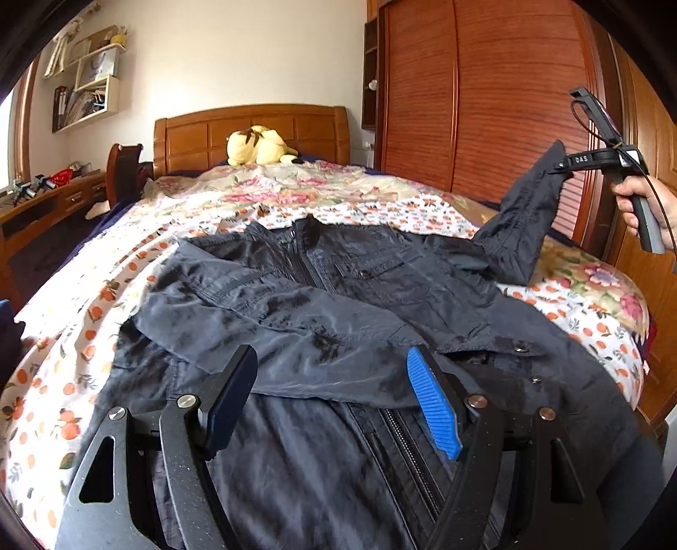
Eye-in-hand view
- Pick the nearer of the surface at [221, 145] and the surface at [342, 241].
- The surface at [342, 241].
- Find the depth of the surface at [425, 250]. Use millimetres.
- 436 millimetres.
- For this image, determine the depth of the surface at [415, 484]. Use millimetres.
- 119 millimetres.
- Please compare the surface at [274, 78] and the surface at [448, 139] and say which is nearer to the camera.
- The surface at [448, 139].
